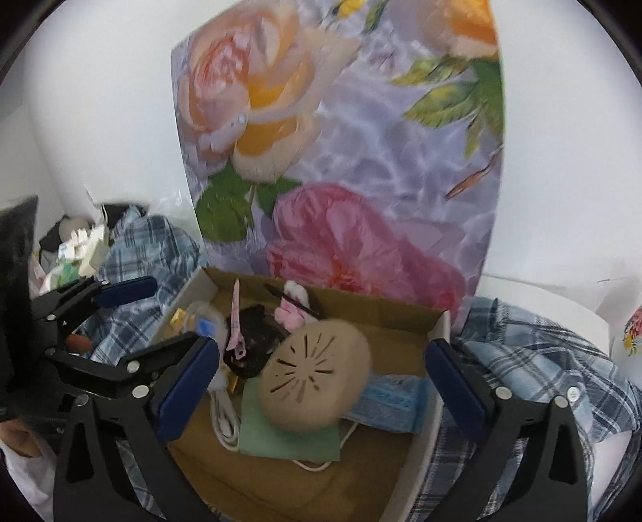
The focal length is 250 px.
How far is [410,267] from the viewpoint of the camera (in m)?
0.17

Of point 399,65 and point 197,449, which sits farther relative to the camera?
point 197,449

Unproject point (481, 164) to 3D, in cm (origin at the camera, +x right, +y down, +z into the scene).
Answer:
(9.1, -5.9, 10.9)

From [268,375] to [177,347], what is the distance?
0.07 m

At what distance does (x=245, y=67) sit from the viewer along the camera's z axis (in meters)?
0.14

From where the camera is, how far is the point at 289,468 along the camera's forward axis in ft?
0.45

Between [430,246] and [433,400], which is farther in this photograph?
[430,246]

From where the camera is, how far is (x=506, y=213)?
171 mm

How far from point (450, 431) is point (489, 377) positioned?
0.162 feet

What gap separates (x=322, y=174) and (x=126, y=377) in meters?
0.17

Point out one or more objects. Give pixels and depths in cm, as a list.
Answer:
- folded blue cloth [393,398]: 13.3 cm
- pink hair clip [235,321]: 17.8 cm
- green cloth [289,438]: 13.9 cm

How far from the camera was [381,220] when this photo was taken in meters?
0.16

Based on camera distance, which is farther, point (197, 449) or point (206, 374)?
point (197, 449)

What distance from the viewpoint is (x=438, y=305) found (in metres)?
0.17

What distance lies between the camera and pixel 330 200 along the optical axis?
6.77 inches

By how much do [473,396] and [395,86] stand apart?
0.505 feet

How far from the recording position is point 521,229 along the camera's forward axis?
172 mm

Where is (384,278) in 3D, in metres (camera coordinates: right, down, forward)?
(0.049, 0.008, 0.184)
